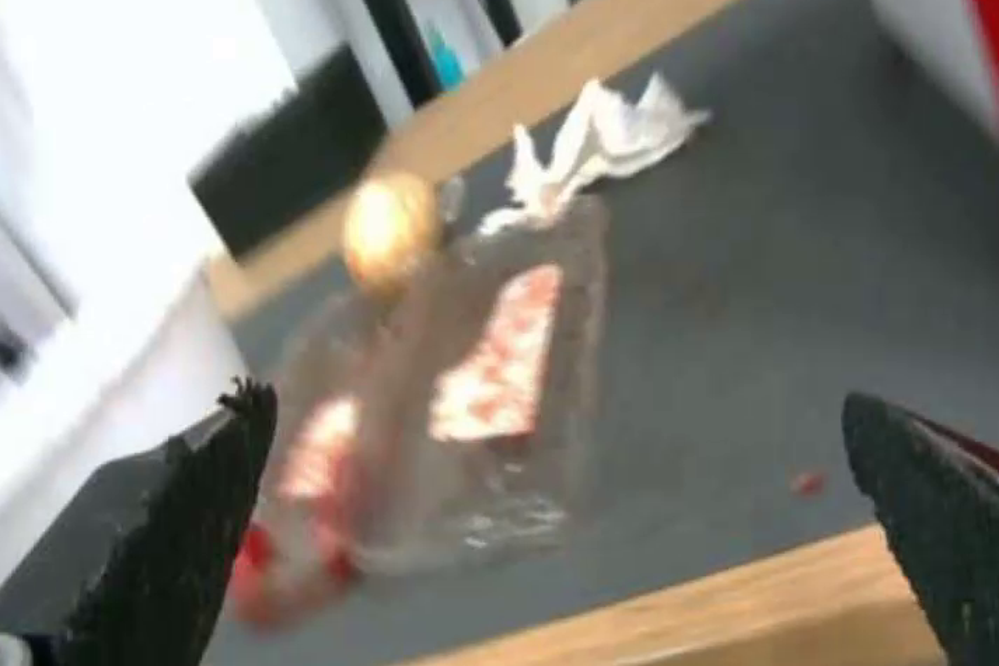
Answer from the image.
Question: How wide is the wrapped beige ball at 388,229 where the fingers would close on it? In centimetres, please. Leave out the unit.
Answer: 7.3

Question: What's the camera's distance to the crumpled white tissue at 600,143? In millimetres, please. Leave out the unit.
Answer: 423

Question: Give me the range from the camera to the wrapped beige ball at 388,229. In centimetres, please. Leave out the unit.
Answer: 47.6

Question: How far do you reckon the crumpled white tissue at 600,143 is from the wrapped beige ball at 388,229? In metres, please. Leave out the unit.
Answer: 0.153

